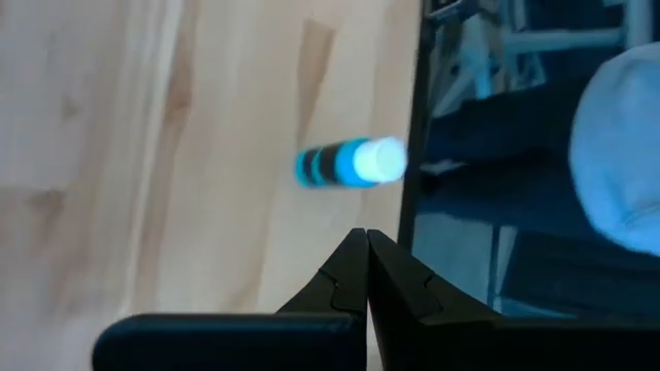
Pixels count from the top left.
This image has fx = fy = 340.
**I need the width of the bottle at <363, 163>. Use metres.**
0.032 m

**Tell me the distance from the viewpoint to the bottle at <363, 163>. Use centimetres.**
21.4 cm

